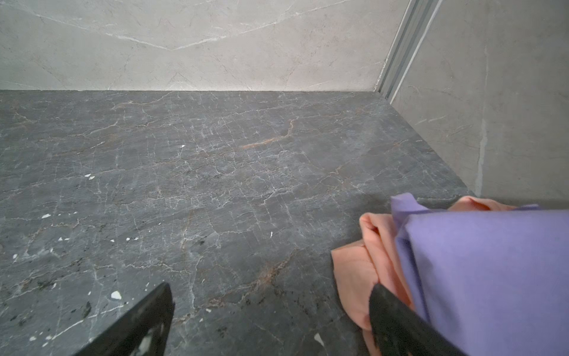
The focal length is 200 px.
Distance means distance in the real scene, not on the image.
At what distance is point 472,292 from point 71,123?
475 millimetres

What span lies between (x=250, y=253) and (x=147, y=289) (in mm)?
87

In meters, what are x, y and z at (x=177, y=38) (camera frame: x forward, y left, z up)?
(0.356, 0.169, 0.235)

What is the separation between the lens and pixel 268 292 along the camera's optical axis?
16.6cm

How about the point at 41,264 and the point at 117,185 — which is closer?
the point at 41,264

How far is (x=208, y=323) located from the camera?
0.150 meters

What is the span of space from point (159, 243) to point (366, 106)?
39.1 cm

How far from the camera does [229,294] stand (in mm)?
164

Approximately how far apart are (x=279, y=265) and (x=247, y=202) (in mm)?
73

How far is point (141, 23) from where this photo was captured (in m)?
0.337

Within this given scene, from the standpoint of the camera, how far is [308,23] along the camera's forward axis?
1.191ft

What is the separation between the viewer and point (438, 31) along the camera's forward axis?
344mm

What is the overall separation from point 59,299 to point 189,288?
0.322ft

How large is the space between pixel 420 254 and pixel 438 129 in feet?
1.107

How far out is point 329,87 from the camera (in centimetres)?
44.9

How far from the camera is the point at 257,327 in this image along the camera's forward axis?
150mm

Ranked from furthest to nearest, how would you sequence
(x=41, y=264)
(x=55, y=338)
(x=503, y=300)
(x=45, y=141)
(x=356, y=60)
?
(x=356, y=60), (x=45, y=141), (x=41, y=264), (x=55, y=338), (x=503, y=300)

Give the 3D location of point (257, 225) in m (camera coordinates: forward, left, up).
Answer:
(0.205, 0.015, -0.046)

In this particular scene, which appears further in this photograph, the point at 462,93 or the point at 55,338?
the point at 462,93

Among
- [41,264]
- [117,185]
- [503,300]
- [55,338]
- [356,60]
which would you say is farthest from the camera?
[356,60]

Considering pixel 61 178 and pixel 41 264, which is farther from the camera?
pixel 61 178

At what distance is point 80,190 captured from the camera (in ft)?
0.731

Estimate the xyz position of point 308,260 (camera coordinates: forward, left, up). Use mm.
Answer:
(184, -34, -71)
